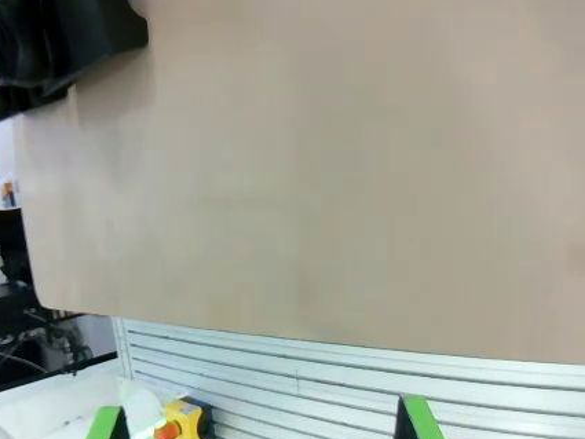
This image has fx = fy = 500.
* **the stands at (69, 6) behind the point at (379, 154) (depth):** 6.1 inches
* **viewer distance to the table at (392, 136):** 16.5 inches
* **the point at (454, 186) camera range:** 15.3 inches
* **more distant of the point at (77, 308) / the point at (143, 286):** the point at (77, 308)
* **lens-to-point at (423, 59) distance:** 15.4 inches
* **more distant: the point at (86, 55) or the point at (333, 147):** the point at (86, 55)
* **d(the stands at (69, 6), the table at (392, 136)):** 18.5 inches
